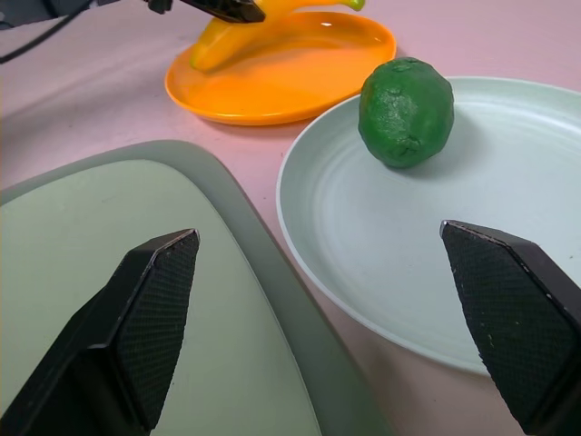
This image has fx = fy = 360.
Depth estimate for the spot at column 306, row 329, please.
6.2 inches
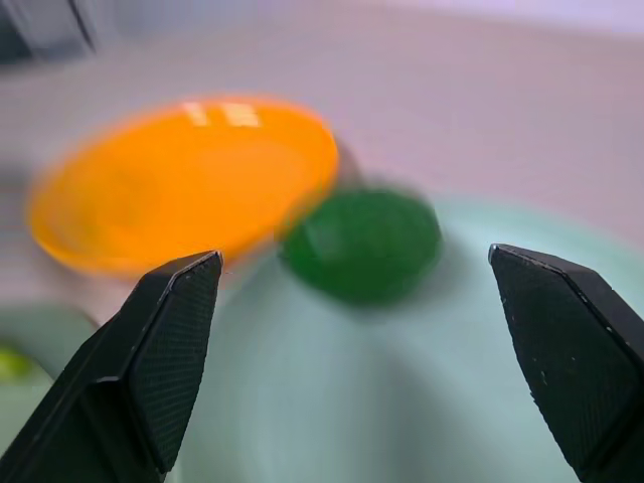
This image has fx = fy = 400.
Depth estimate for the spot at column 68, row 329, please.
7.5 inches
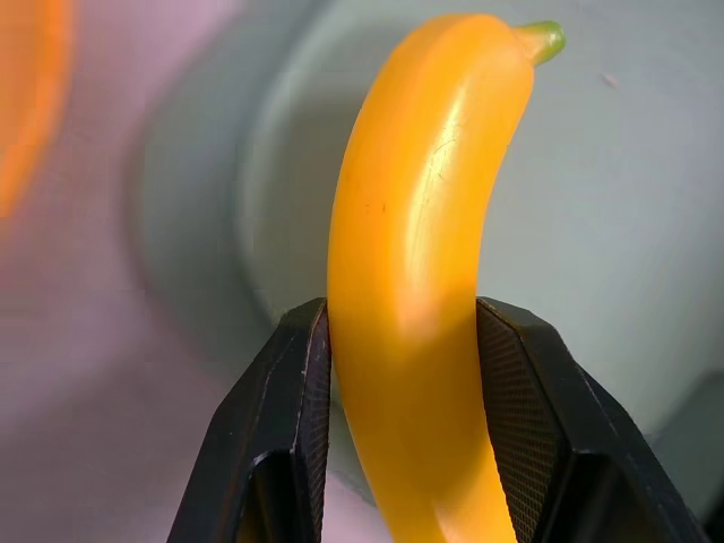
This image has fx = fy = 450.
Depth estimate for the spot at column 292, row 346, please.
3.0 inches
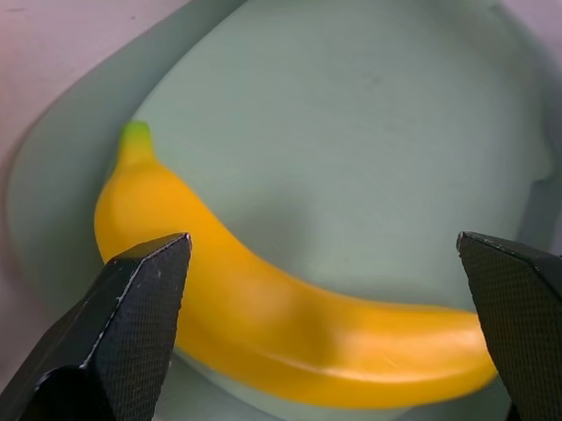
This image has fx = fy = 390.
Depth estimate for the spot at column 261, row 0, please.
8.2 inches
